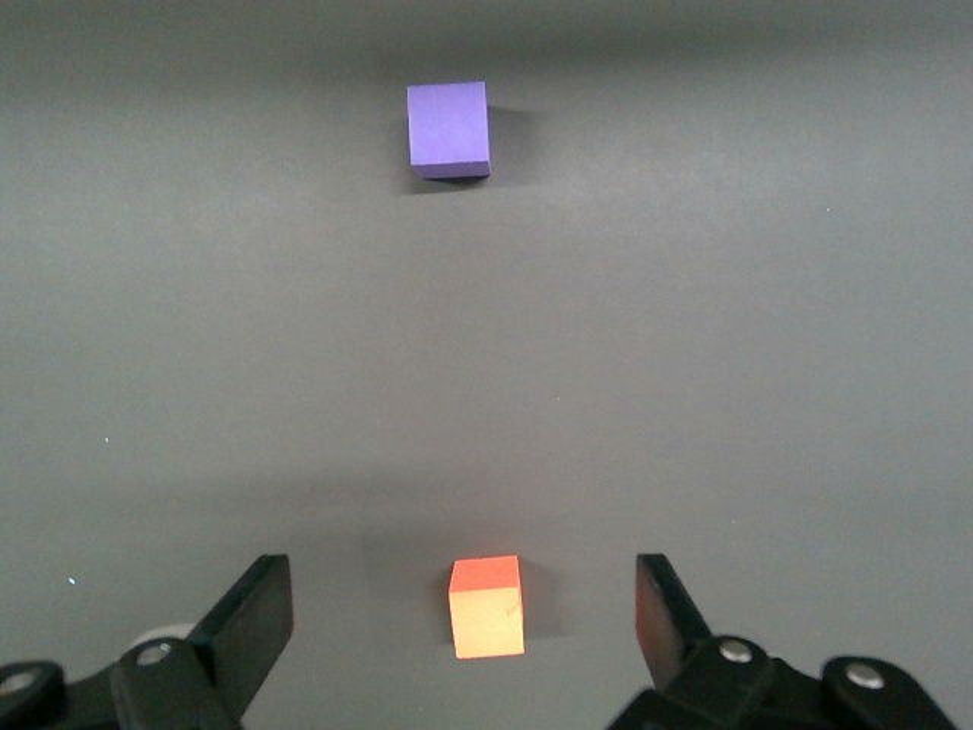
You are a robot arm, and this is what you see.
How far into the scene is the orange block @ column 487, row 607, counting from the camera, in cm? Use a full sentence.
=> The estimated depth of the orange block @ column 487, row 607 from the camera is 50.9 centimetres.
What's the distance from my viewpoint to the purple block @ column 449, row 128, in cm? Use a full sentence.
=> The purple block @ column 449, row 128 lies at roughly 46.3 centimetres from the camera.
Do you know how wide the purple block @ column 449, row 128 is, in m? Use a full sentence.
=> For the purple block @ column 449, row 128, the width is 0.064 metres.
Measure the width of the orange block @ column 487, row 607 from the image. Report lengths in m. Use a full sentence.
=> The estimated width of the orange block @ column 487, row 607 is 0.066 metres.
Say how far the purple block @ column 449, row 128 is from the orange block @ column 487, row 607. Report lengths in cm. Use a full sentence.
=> A string stretched from the purple block @ column 449, row 128 to the orange block @ column 487, row 607 would measure 40.1 centimetres.
